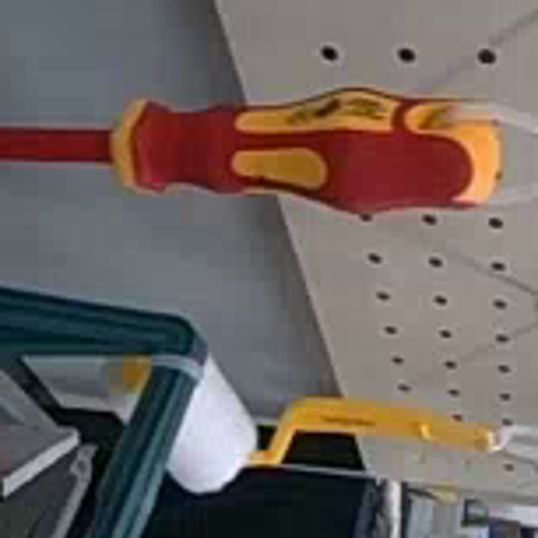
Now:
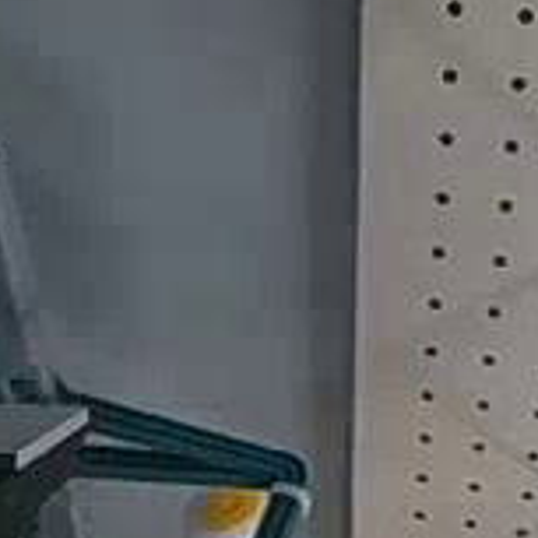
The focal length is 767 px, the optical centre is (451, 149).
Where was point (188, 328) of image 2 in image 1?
[102, 163]
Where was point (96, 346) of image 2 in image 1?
[18, 190]
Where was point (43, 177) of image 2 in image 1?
out of view
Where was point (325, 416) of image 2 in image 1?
[276, 237]
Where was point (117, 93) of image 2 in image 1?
out of view
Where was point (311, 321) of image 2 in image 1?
hidden
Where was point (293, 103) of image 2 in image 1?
out of view
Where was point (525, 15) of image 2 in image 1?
out of view
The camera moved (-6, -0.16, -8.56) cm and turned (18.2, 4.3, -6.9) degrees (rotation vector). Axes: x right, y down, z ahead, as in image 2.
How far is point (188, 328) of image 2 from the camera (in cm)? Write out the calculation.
In image 1: (102, 163)
Lens distortion: small
With the camera's turn undone = (102, 163) rotated by (-18.2, -4.3, 6.9) degrees = (-5, 371)
Shift in x = -5 - 188 = -193 px
Pixels from centre = -5 - 451 = -456 px
Depth = (focal length * move right - pixels from centre * move ahead) / shift = (767 * (-6) - (-456) * (-8.56)) / (-193) = (-4602 - 3903.36) / (-193) = -8505.36 / (-193) = 44.1 cm
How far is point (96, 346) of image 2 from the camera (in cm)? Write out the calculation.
In image 1: (18, 190)
Lens distortion: small
With the camera's turn undone = (18, 190) rotated by (-18.2, -4.3, 6.9) degrees = (-109, 391)
Shift in x = -109 - 96 = -205 px
Pixels from centre = -109 - 451 = -560 px
Depth = (focal length * move right - pixels from centre * move ahead) / shift = (767 * (-6) - (-560) * (-8.56)) / (-205) = (-4602 - 4793.6) / (-205) = -9395.6 / (-205) = 45.8 cm
